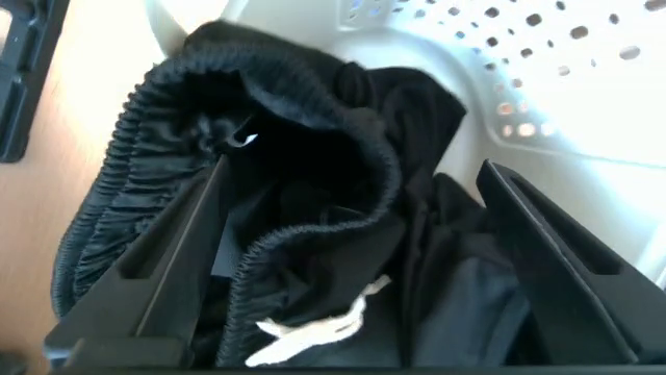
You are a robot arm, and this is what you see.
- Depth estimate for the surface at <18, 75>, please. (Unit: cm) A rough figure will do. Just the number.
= 44
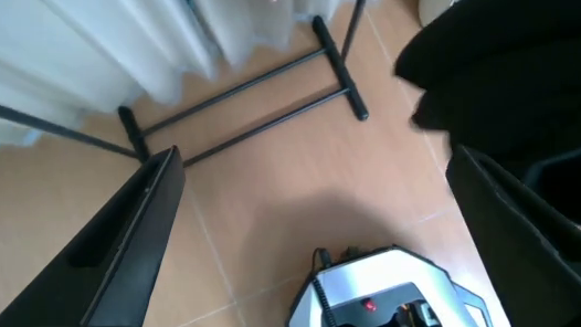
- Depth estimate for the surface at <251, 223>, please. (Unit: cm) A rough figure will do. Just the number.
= 125
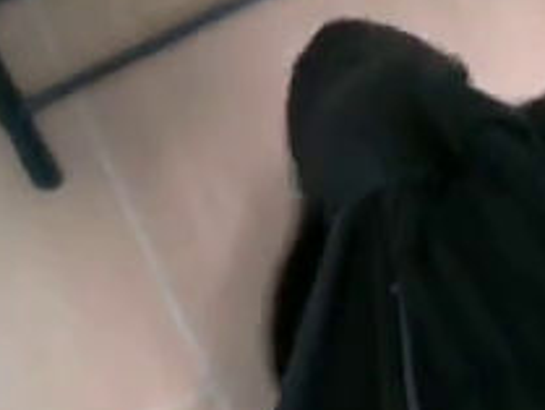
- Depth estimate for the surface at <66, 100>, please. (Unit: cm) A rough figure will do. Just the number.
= 133
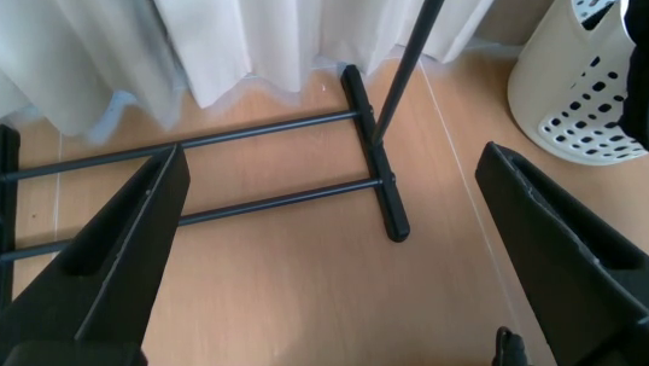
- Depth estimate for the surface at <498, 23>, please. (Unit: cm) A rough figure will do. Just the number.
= 91
